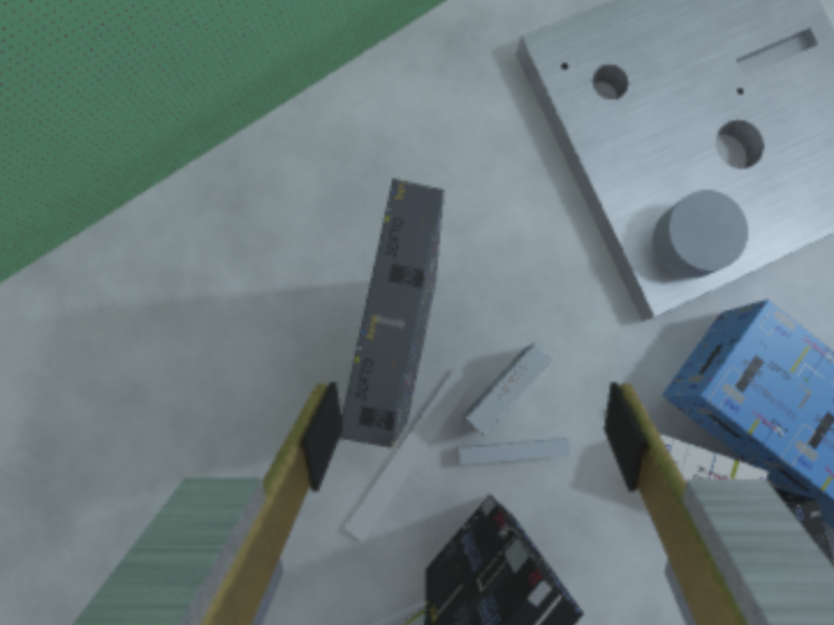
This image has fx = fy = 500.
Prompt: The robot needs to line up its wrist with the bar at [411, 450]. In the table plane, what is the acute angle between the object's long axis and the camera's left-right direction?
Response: 55 deg.

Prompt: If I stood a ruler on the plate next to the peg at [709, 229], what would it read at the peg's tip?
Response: 23 mm.

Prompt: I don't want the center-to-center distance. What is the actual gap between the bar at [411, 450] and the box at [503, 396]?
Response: 7 mm.

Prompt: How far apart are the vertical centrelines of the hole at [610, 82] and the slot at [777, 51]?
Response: 119 mm.

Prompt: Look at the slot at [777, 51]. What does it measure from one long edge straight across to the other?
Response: 13 mm.

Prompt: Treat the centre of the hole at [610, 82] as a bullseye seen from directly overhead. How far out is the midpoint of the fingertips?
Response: 231 mm.

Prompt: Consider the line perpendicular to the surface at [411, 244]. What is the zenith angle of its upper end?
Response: 0 deg.

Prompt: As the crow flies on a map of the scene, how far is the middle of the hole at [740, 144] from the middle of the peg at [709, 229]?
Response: 75 mm.

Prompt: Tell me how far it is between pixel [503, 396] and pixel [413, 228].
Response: 140 mm.

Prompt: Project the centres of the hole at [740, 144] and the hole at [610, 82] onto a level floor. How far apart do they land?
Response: 95 mm.

